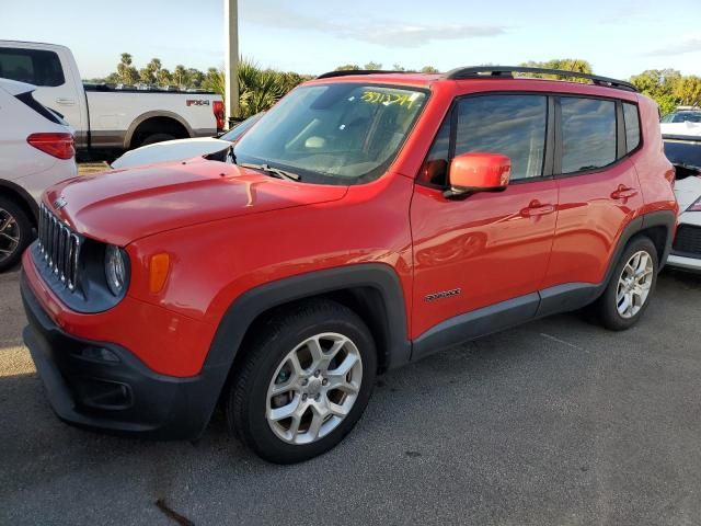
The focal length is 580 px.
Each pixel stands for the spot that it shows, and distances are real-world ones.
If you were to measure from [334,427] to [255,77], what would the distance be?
1312cm

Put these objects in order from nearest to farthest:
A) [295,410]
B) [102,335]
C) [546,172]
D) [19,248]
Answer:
[102,335], [295,410], [546,172], [19,248]

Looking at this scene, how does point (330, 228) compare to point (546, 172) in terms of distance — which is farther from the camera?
point (546, 172)

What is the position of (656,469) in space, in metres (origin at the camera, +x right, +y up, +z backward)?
(1.50, -1.01, -2.85)

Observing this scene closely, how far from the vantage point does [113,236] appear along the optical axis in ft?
7.49

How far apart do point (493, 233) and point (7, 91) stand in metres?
4.37

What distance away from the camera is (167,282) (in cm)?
221

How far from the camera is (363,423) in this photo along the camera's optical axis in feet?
10.2

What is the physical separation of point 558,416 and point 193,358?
2097 millimetres

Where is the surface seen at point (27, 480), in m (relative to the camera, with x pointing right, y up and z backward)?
(-1.39, -0.93, -2.51)

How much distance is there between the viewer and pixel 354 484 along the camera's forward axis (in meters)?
2.62

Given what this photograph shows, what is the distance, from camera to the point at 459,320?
321cm

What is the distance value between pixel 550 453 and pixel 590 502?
0.36 metres

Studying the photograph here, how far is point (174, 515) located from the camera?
2.38 m

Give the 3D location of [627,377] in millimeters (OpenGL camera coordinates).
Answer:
(1813, -750, -3824)

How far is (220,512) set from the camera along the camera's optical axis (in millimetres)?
2408

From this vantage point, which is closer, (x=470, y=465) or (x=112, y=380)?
(x=112, y=380)

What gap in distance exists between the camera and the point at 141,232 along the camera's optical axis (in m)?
2.26

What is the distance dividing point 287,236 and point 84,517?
4.55 ft

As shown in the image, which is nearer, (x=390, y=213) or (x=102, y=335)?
(x=102, y=335)

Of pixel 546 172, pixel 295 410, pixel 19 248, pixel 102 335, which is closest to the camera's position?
pixel 102 335

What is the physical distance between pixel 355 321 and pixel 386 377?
1038mm

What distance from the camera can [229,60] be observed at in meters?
12.7
